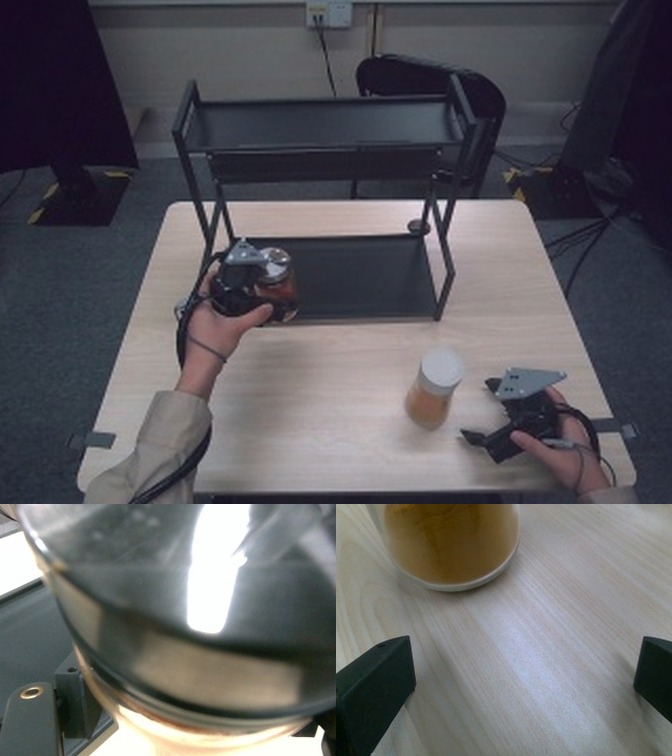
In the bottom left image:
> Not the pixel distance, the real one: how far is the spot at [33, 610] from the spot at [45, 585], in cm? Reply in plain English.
The actual distance between the spot at [33, 610] and the spot at [45, 585] is close to 4.2 cm.
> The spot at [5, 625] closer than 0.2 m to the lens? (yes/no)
No
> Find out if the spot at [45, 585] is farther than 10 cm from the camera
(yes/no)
Yes
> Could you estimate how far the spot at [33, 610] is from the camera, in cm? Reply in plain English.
Relative to the camera, the spot at [33, 610] sits at a depth of 26.4 cm.
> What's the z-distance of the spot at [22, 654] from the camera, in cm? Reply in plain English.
Along the camera's viewing axis, the spot at [22, 654] is 23.2 cm out.
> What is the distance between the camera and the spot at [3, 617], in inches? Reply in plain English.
The spot at [3, 617] lies at roughly 10.0 in from the camera.
